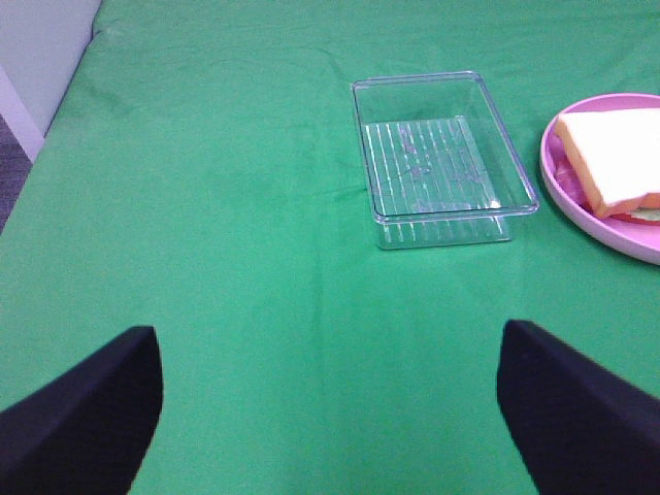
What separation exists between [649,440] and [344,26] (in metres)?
0.681

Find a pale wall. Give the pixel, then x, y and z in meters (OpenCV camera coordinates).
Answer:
[41,53], at (-0.310, -0.186, 0.556)

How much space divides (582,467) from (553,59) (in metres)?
0.631

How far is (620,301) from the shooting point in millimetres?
408

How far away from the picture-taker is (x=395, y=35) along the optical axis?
2.184 ft

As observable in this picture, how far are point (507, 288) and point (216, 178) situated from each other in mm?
289

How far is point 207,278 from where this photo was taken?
1.407ft

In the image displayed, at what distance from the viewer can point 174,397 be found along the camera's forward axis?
36.5 cm

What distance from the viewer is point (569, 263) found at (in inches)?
17.00

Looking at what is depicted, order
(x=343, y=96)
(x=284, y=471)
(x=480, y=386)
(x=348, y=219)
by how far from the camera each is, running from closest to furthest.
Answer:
1. (x=284, y=471)
2. (x=480, y=386)
3. (x=348, y=219)
4. (x=343, y=96)

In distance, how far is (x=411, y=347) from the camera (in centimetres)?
38.6

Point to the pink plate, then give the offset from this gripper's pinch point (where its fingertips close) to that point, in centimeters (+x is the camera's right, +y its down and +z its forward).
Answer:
[578,211], offset (21.2, -4.3, 31.3)

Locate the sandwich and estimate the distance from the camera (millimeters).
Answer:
(619, 155), 452 millimeters

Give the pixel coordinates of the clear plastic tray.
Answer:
[446, 206]

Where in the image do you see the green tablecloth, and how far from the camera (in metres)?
(227, 237), 0.457 metres

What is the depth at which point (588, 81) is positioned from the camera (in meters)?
0.591

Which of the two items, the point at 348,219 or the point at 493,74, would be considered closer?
the point at 348,219

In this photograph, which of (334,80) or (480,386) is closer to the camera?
(480,386)

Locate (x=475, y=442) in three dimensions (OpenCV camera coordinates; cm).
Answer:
(9.9, 14.6, 34.3)

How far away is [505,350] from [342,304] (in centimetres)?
29.7

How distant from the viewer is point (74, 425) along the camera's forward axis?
0.082 metres

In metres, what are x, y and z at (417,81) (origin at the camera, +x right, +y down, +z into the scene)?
(0.092, -0.148, 0.527)
